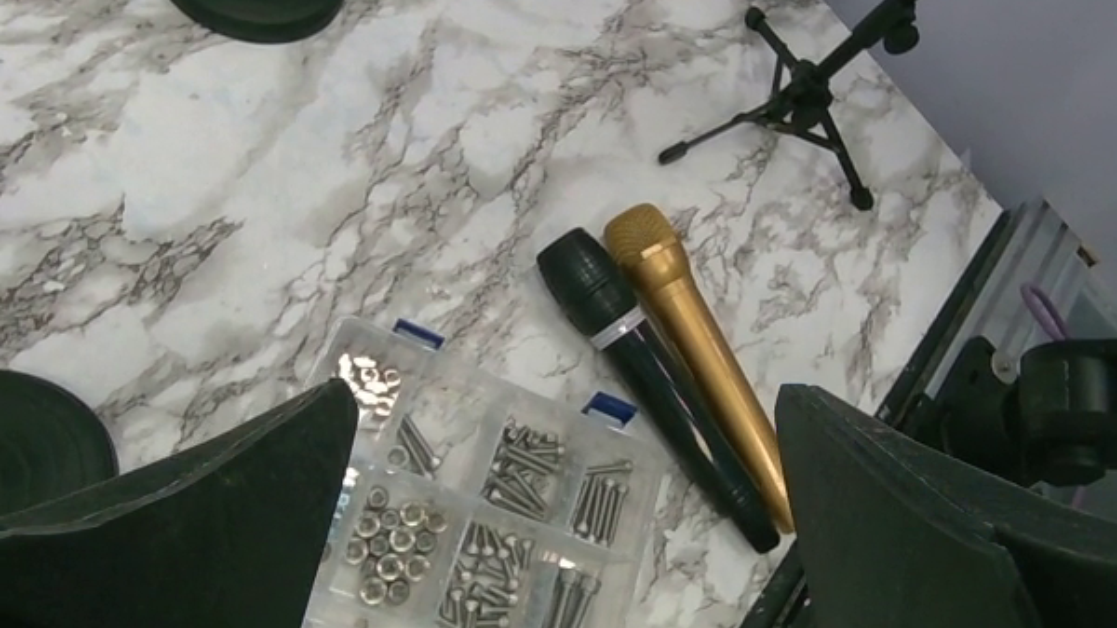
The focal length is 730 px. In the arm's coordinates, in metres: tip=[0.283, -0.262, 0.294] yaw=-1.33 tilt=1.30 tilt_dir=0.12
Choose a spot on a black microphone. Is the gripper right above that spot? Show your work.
Black microphone: at (598, 299)
Going straight down, the gripper lands at: (376, 536)
Error right in the picture ≈ 0.109 m
Error up in the picture ≈ 0.137 m
Picture right, in the arm's axes = (cos(yaw), sin(yaw)) = (cos(-1.33), sin(-1.33)) = (0.238, -0.971)
Picture up, in the arm's axes = (-sin(yaw), cos(yaw)) = (0.971, 0.238)
Move = error right × picture right + error up × picture up = 0.109 × (0.238, -0.971) + 0.137 × (0.971, 0.238) = (0.159, -0.073) m
Target = tip + move = (0.283, -0.262) + (0.159, -0.073) = (0.442, -0.335) m
Length of the move = √(0.159² + (-0.073)²) = 0.175 m
Lined up (within 0.02 m)? 0.175 ≥ 0.02, so no
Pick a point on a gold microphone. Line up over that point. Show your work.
Gold microphone: at (643, 239)
Going straight down, the gripper lands at: (376, 536)
Error right in the picture ≈ 0.136 m
Error up in the picture ≈ 0.180 m
Picture right, in the arm's axes = (cos(yaw), sin(yaw)) = (cos(-1.33), sin(-1.33)) = (0.238, -0.971)
Picture up, in the arm's axes = (-sin(yaw), cos(yaw)) = (0.971, 0.238)
Move = error right × picture right + error up × picture up = 0.136 × (0.238, -0.971) + 0.180 × (0.971, 0.238) = (0.207, -0.089) m
Target = tip + move = (0.283, -0.262) + (0.207, -0.089) = (0.490, -0.351) m
Length of the move = √(0.207² + (-0.089)²) = 0.225 m
Lined up already (within 0.02 m)? 0.225 ≥ 0.02, so no
